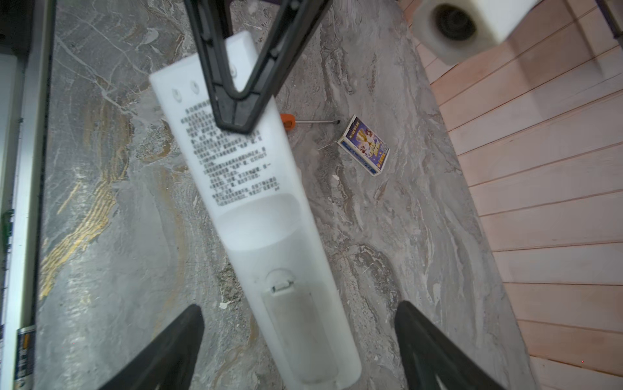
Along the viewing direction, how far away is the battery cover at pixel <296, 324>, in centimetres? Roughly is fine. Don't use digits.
Twelve centimetres
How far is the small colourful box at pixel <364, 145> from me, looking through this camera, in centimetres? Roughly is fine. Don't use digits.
Thirty-seven centimetres
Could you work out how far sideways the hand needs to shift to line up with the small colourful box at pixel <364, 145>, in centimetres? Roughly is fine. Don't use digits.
Right by twelve centimetres
